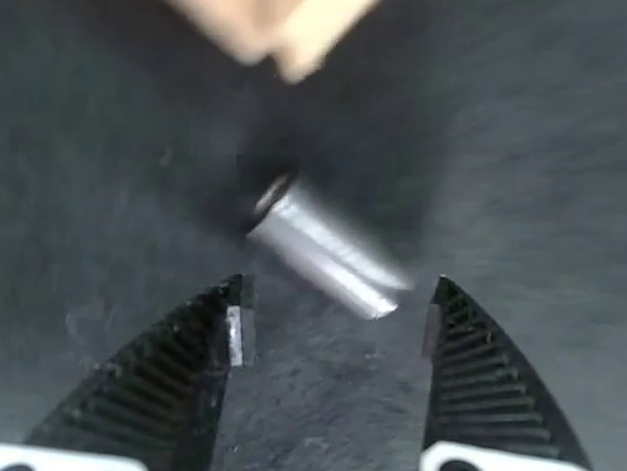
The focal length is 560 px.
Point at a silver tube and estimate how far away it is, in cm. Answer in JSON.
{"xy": [321, 246], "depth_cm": 12.9}
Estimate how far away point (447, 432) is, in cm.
8.5
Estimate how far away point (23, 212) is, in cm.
13.8
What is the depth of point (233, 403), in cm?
16.1
